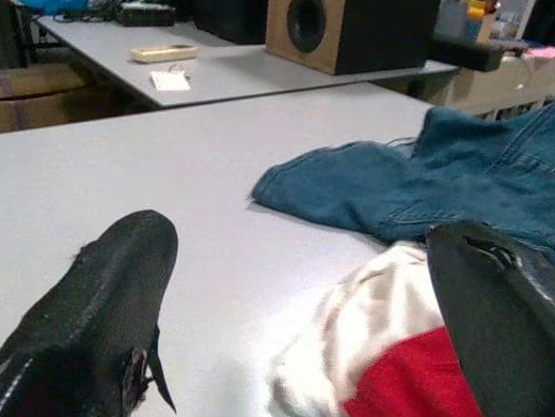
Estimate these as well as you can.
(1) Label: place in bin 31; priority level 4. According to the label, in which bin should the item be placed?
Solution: Bin 31
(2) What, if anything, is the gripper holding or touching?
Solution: The gripper is not holding anything between its fingers, although the right finger appears to be against the fabric.
(3) Which lies at the greater depth: the white cloth near (368,343) or the spot at pixel (310,284)?
Solution: the spot at pixel (310,284)
(4) Need the closer of the spot at pixel (494,105) and the spot at pixel (83,275) to the camera.
Solution: the spot at pixel (83,275)
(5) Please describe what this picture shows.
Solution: The picture shows a light-coloured table with blue denim and white and red fabric on it, seen between two dark gripper fingers, with a speaker on another table in the background.
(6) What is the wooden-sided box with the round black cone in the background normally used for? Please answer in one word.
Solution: Audio
